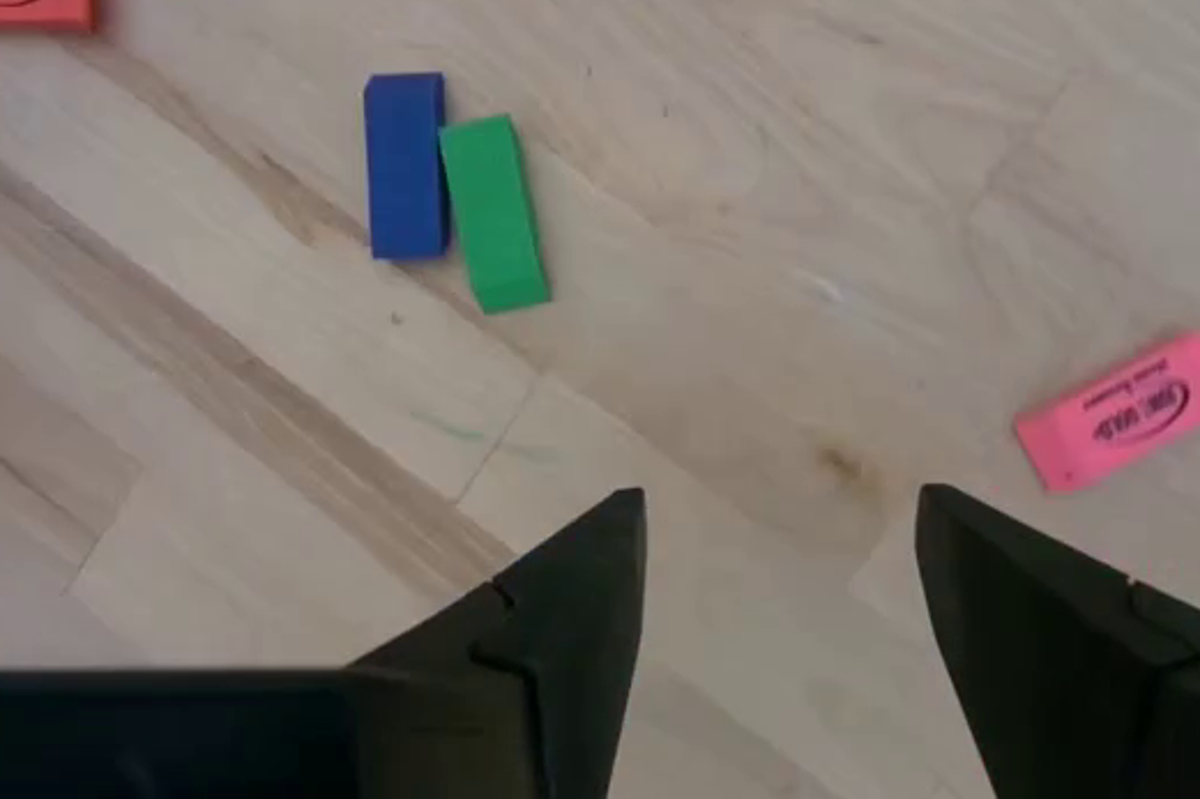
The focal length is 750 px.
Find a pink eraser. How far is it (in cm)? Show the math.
Pixel: (1173, 387)
Opposite edges: (1110, 377), (1148, 453)
Size in the image = sqrt((1148 - 1110)^2 + (453 - 377)^2) = 85 px
Actual size: about 2.2 cm
Depth = focal length * actual size / size in the image = 750 * 2.2 / 85 = 19.4 cm
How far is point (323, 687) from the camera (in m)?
0.034
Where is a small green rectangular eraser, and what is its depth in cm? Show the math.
Pixel: (487, 189)
Opposite edges: (474, 121), (512, 308)
Size in the image = sqrt((512 - 474)^2 + (308 - 121)^2) = 191 px
Actual size: about 4.9 cm
Depth = focal length * actual size / size in the image = 750 * 4.9 / 191 = 19.2 cm
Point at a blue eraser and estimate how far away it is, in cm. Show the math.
Pixel: (406, 196)
Opposite edges: (403, 74), (410, 258)
Size in the image = sqrt((410 - 403)^2 + (258 - 74)^2) = 184 px
Actual size: about 4.9 cm
Depth = focal length * actual size / size in the image = 750 * 4.9 / 184 = 20.0 cm
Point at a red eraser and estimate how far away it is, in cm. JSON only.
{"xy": [56, 12], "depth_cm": 19.8}
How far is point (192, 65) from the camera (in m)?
0.202
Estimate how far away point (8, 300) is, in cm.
21.0
